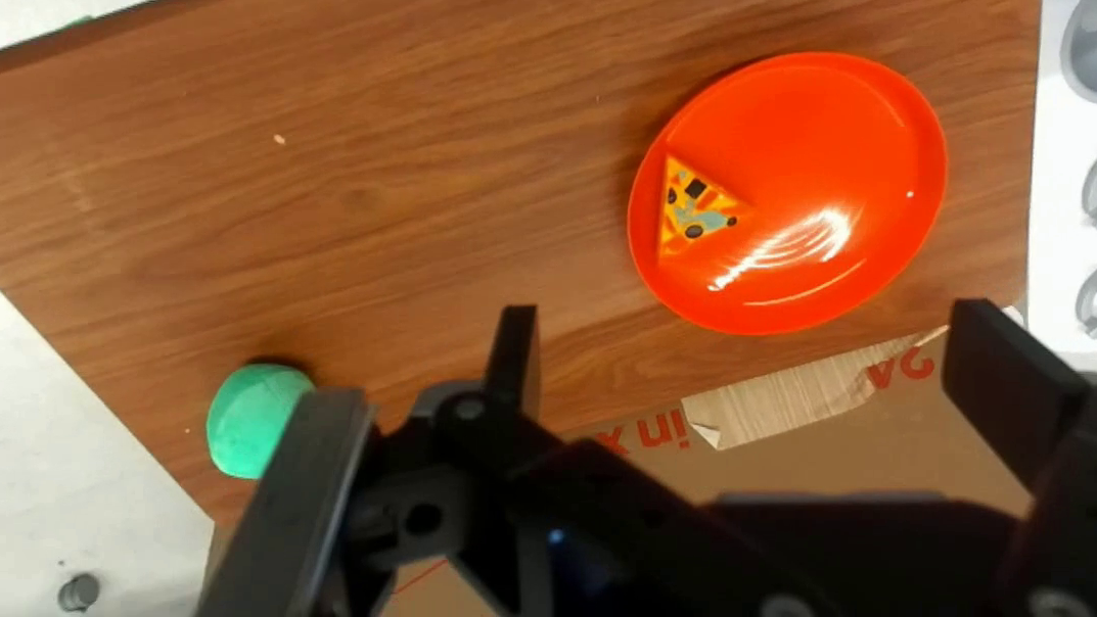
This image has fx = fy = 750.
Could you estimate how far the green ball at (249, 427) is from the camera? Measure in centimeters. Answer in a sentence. From the viewpoint of this photo, the green ball at (249, 427) is 43.0 cm away.
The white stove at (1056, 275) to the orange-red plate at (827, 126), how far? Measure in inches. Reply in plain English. Straight-line distance, the white stove at (1056, 275) to the orange-red plate at (827, 126): 26.5 in.
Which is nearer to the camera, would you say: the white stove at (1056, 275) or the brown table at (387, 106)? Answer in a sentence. In this photo, of the white stove at (1056, 275) and the brown table at (387, 106), the one closer to the camera is the brown table.
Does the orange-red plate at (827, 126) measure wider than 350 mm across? No.
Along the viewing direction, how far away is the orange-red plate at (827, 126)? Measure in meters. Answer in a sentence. Seen from the camera, the orange-red plate at (827, 126) lies at a depth of 0.432 m.
